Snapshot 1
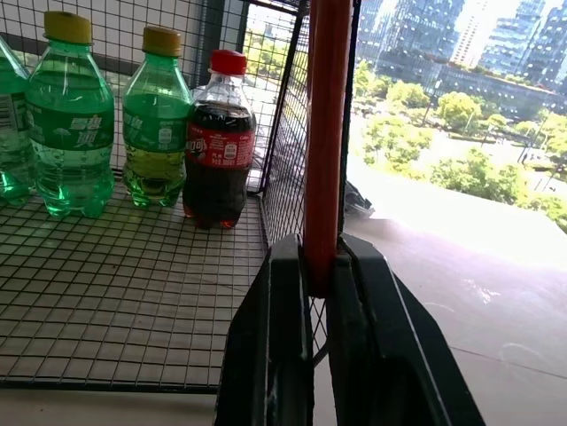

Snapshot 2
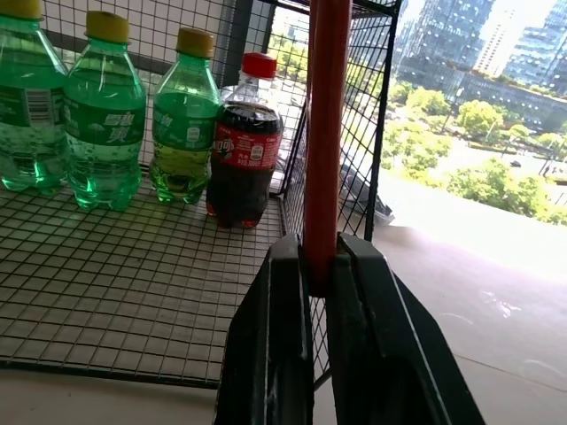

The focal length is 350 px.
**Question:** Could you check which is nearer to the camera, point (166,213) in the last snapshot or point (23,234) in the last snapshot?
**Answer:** point (23,234) in the last snapshot

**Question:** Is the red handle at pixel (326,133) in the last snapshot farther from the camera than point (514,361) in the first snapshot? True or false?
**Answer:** false

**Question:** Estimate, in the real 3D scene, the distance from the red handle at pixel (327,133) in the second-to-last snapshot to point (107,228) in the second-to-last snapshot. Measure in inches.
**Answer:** around 11.5 in

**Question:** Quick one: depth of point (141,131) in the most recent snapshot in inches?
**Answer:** around 12.2 in

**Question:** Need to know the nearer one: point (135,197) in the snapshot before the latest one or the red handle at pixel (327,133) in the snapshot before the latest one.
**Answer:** the red handle at pixel (327,133) in the snapshot before the latest one

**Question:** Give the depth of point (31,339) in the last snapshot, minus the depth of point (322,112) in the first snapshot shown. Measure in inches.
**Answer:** 4.8 in

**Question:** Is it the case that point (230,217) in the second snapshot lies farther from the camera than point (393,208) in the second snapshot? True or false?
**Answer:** false

